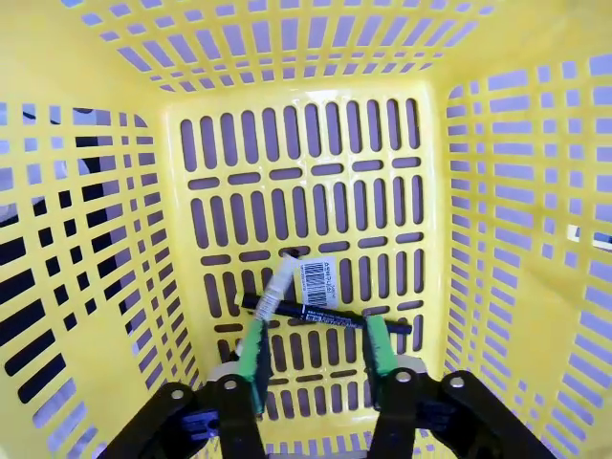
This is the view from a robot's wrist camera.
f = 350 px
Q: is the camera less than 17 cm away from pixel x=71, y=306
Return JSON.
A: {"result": true}
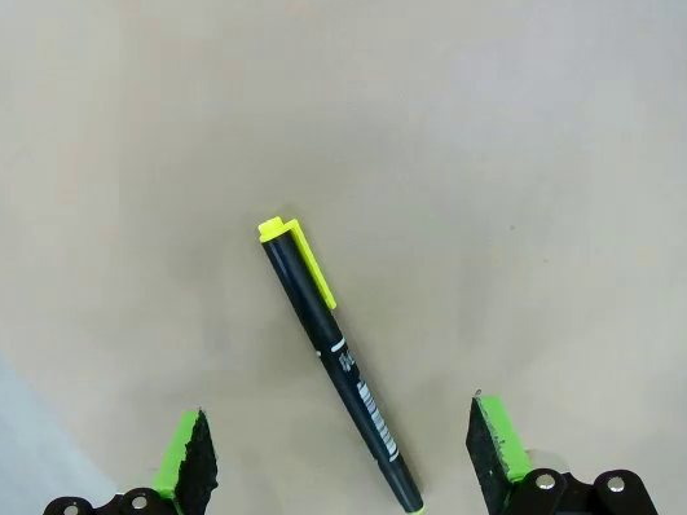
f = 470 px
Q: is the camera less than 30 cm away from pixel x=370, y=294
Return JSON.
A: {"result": true}
